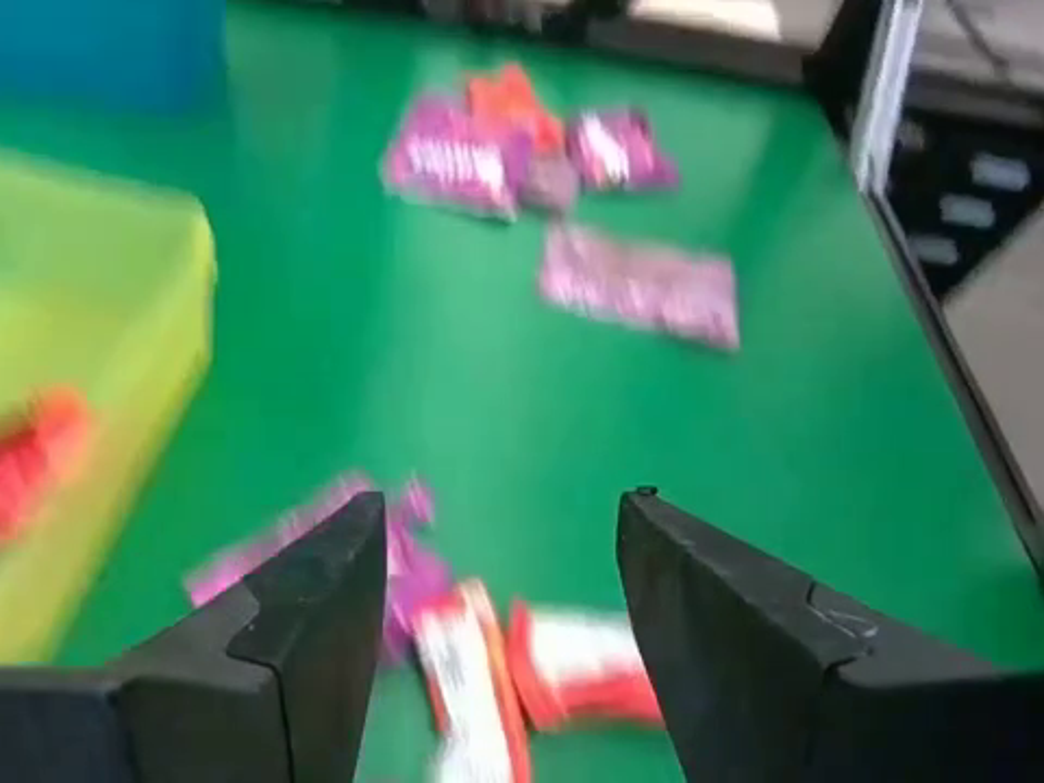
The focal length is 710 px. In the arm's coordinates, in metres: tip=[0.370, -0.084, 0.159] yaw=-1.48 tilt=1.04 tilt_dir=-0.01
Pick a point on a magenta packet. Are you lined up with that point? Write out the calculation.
Magenta packet: at (412, 581)
Spot straight below the gripper: (391, 758)
Error right in the image ≈ 0.004 m
Error up in the image ≈ 0.059 m
Image right, in the arm's axes = (cos(yaw), sin(yaw)) = (cos(-1.48), sin(-1.48)) = (0.091, -0.996)
Image up, in the arm's axes = (-sin(yaw), cos(yaw)) = (0.996, 0.091)
Move = error right × image right + error up × image up = 0.004 × (0.091, -0.996) + 0.059 × (0.996, 0.091) = (0.059, 0.001) m
Goal = tip + move = (0.370, -0.084) + (0.059, 0.001) = (0.429, -0.083) m
Distance to move = √(0.059² + 0.001²) = 0.059 m
Lined up (within 0.02 m)? 0.059 ≥ 0.02, so no
